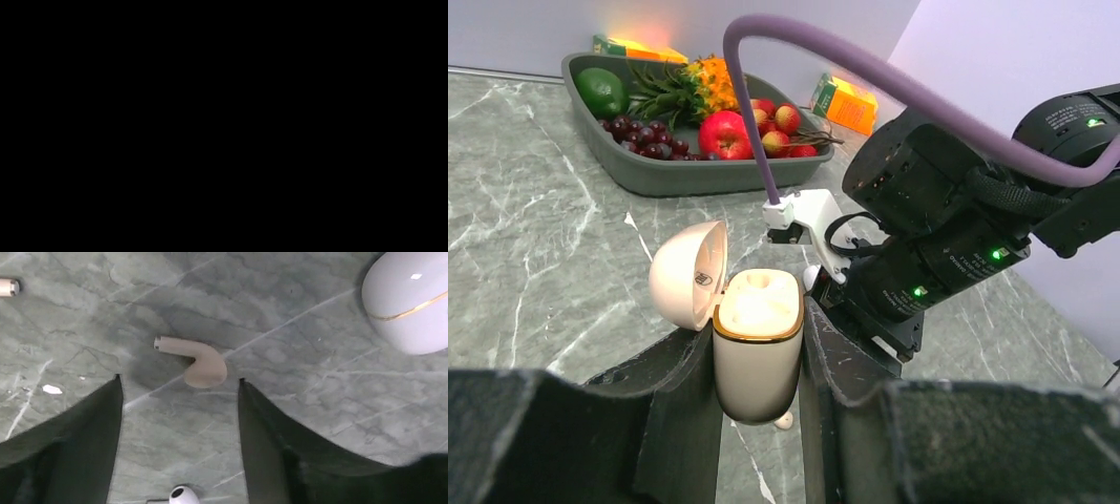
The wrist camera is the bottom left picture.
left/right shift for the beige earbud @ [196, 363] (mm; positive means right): +7
